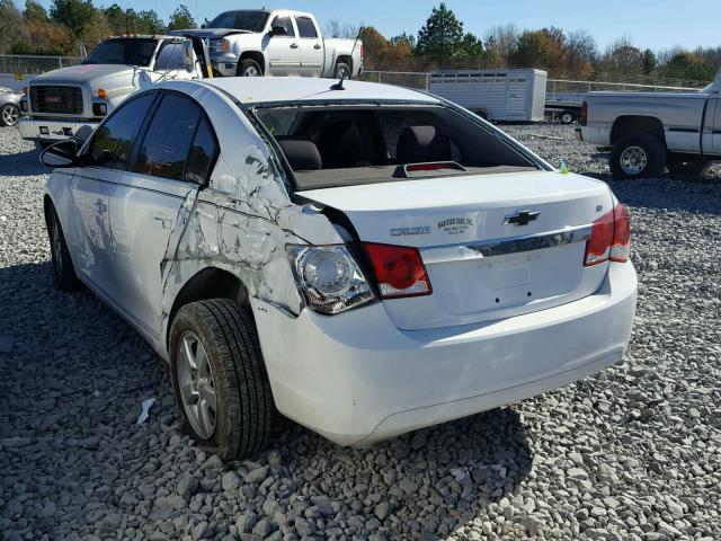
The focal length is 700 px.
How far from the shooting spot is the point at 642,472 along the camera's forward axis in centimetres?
311

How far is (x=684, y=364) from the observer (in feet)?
14.0

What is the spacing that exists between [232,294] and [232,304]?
245mm

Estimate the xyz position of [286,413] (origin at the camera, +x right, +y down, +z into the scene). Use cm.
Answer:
(-29, 55, 272)

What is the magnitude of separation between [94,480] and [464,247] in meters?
1.86

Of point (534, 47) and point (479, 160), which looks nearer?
point (479, 160)

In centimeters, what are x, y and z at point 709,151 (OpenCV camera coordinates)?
(533, -182, 1076)

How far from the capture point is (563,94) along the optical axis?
2783cm

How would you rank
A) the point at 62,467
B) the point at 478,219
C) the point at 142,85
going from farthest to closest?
the point at 142,85 > the point at 62,467 > the point at 478,219

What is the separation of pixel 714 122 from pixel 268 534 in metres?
10.3

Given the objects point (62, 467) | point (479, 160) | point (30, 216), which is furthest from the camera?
point (30, 216)

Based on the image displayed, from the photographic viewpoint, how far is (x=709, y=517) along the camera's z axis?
2.82 meters

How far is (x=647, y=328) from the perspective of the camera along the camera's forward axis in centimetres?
486

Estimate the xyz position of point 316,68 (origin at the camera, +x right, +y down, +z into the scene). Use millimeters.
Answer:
(-1121, -5095, 17719)

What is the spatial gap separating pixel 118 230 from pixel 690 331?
12.4 feet

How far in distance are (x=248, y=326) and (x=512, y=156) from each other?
1.72 m

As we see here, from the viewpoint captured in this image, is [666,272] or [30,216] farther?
[30,216]

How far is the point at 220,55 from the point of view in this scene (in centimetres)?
1531

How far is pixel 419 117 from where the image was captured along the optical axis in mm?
3992

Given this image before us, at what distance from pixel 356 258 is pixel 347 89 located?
1609 millimetres

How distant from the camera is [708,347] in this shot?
4.50 m

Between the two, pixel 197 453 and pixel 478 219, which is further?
pixel 197 453

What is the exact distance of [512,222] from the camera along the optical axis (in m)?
2.71
